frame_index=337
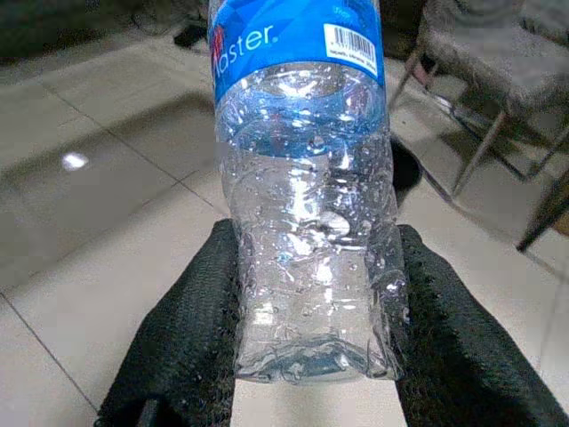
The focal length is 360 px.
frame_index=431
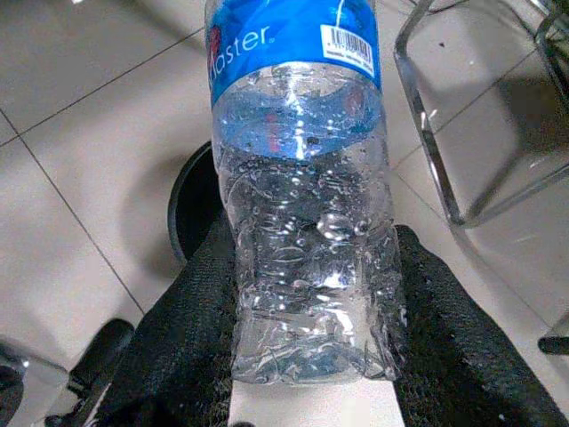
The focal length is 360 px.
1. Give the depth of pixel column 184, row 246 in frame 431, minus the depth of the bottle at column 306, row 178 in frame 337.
34.9 centimetres.
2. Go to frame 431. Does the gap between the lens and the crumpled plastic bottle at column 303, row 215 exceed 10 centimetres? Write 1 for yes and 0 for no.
0
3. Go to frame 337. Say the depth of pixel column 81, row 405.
72.5 centimetres.
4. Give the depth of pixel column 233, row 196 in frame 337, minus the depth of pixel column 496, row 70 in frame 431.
-70.9 centimetres.
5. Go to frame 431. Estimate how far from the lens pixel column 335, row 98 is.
8.0 centimetres.
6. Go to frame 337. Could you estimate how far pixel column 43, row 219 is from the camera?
99.1 centimetres.
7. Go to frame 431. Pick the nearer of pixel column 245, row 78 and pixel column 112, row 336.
Pixel column 245, row 78.
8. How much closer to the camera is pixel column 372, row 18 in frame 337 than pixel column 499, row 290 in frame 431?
54.2 centimetres.
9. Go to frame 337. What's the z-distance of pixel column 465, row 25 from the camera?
110.8 centimetres.
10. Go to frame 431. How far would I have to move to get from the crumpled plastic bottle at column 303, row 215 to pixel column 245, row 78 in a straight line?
3.4 centimetres.
